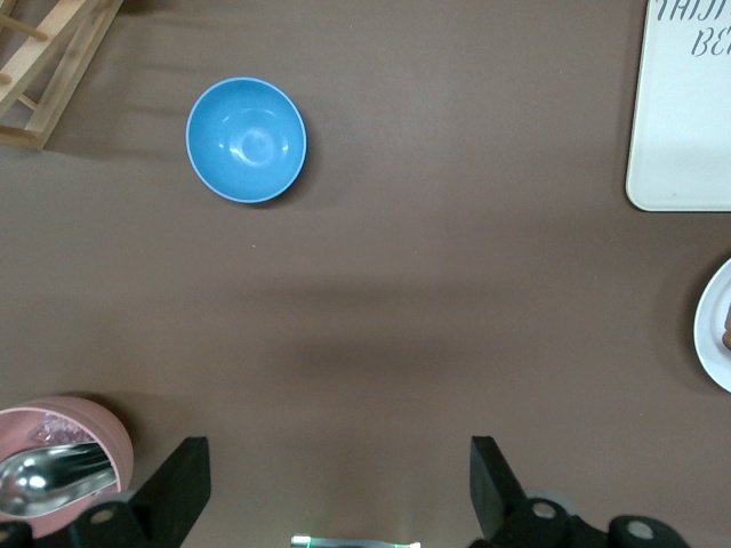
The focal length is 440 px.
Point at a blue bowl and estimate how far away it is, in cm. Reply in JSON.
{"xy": [244, 131], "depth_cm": 51.9}
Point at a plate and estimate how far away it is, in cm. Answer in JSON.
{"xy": [709, 328], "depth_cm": 57.0}
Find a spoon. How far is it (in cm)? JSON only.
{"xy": [43, 478], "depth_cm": 56.3}
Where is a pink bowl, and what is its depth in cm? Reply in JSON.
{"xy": [18, 419], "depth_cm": 56.7}
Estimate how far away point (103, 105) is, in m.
0.53
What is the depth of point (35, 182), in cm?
54.9
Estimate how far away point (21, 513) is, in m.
0.56
